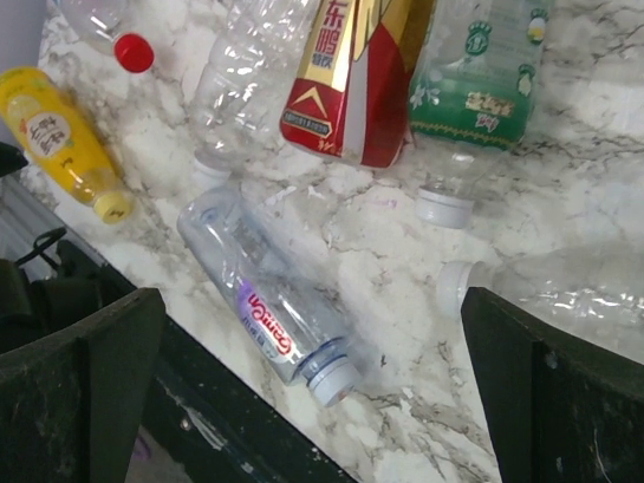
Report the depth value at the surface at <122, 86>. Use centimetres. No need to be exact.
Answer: 53 centimetres
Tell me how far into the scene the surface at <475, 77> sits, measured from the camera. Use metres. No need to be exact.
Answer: 0.24 metres
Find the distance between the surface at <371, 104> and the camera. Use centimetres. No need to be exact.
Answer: 28 centimetres
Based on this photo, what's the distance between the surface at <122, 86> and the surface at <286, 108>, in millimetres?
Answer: 303 millimetres
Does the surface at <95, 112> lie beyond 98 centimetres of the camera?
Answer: No
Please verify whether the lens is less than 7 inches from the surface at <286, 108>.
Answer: No
